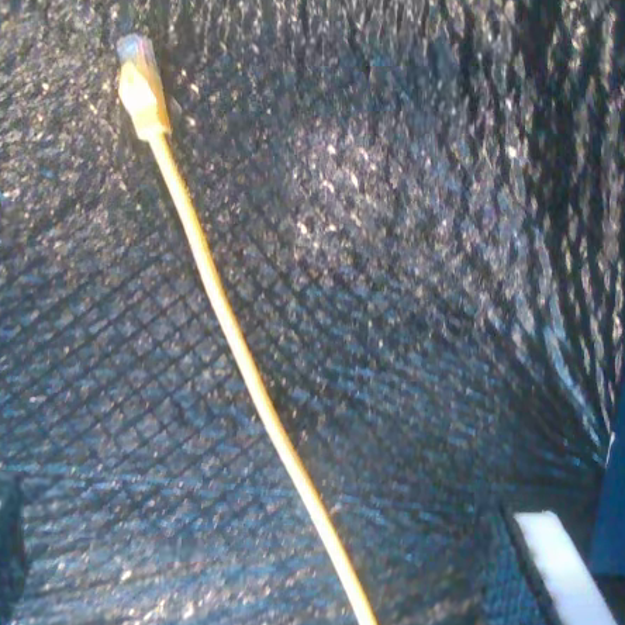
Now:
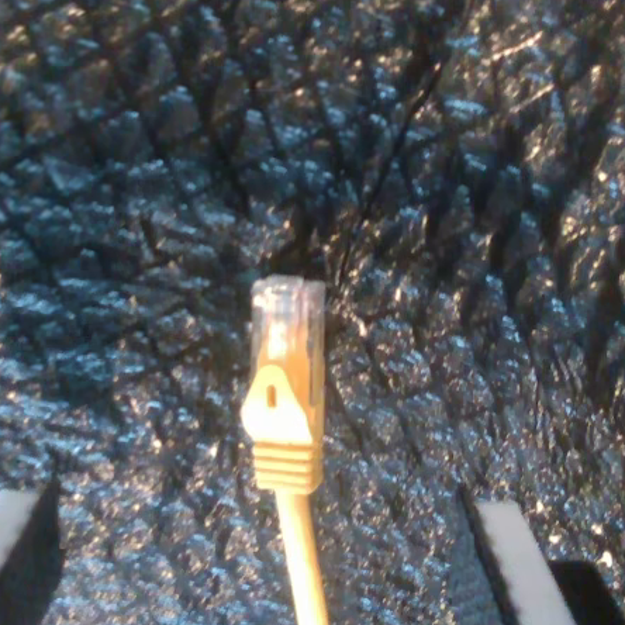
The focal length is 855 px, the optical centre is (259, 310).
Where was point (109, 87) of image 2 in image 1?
out of view
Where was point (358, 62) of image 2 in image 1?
out of view
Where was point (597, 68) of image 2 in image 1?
out of view
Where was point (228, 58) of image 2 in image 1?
out of view
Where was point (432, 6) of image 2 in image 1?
out of view
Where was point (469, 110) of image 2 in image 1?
out of view
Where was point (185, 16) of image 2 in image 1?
out of view
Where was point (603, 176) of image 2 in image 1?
out of view
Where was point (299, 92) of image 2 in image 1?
out of view
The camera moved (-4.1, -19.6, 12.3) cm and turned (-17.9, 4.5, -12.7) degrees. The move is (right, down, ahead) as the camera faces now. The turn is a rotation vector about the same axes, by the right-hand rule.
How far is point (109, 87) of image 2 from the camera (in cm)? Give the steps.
In image 1: out of view, so can't triangulate
Depth ≈ 12.6 cm
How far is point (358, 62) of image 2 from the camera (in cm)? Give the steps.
In image 1: out of view, so can't triangulate
Depth ≈ 12.6 cm
